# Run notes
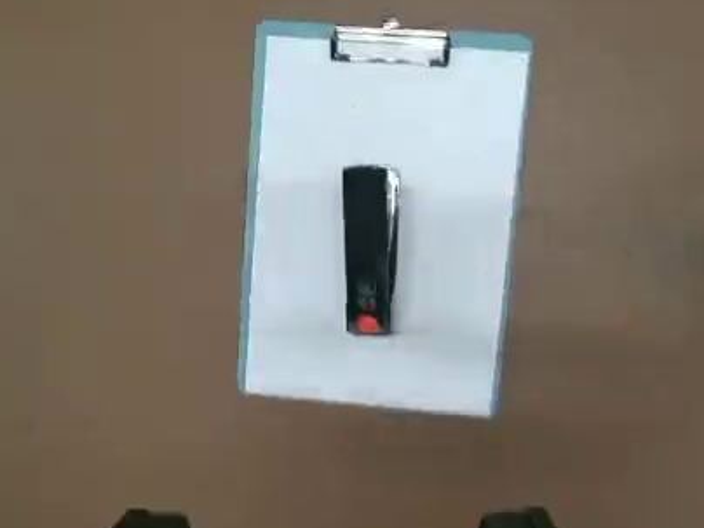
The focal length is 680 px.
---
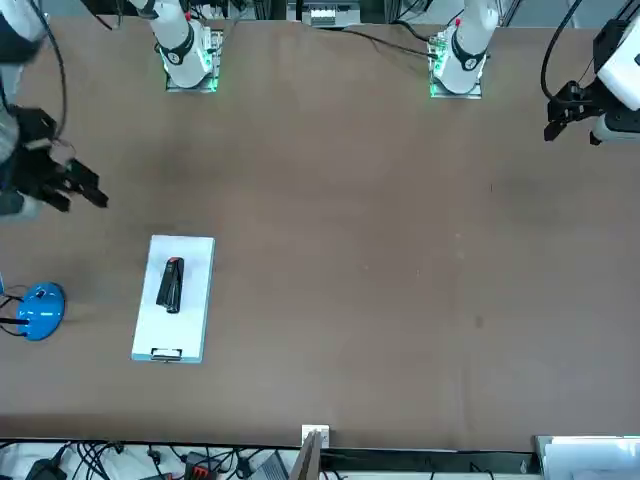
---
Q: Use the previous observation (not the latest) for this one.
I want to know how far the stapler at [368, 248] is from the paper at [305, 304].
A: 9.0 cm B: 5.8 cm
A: A
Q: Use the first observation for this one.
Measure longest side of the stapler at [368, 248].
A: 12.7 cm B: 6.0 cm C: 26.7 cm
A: A
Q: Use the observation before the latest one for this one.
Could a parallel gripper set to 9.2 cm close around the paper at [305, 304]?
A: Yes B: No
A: B
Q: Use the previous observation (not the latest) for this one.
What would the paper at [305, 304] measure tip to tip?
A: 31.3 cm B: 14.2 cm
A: A
